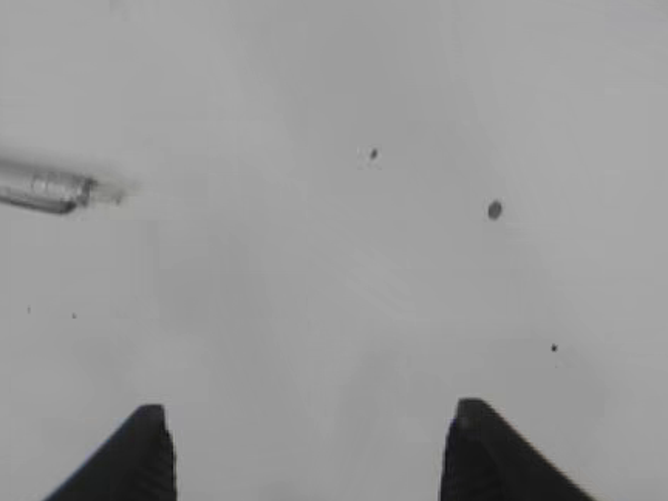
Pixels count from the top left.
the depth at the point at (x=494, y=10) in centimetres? Roughly 27.3 centimetres
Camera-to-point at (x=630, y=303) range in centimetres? Roughly 29.4 centimetres
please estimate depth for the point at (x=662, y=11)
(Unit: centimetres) Roughly 27.4 centimetres
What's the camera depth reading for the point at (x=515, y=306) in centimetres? Roughly 29.3 centimetres
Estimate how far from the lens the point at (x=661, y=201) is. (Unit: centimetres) Roughly 28.7 centimetres
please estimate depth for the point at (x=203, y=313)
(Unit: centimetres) Roughly 29.0 centimetres
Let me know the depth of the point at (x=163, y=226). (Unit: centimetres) Roughly 28.4 centimetres
